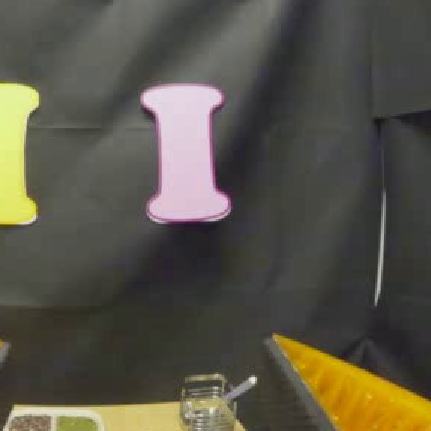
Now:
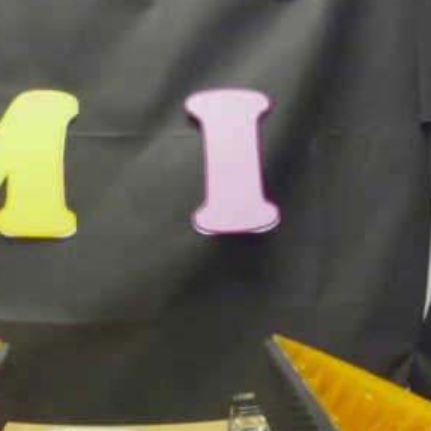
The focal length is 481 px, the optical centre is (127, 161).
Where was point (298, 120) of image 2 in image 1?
[251, 115]
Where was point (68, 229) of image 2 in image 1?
[28, 216]
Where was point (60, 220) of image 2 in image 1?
[21, 208]
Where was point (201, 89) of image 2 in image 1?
[158, 83]
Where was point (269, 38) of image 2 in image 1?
[226, 34]
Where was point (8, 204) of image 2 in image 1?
out of view
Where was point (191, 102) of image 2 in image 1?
[147, 97]
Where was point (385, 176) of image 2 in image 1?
[335, 169]
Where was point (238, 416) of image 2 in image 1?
[189, 398]
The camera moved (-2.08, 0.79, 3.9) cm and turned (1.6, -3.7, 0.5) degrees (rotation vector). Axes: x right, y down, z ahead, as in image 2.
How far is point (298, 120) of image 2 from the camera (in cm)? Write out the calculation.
Same point in image 1: (251, 115)
Lens distortion: too large to triangulate
Depth by eye ≈ 84.8 cm
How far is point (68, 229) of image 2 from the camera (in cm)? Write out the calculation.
Same point in image 1: (28, 216)
Lens distortion: too large to triangulate
Depth by eye ≈ 81.7 cm
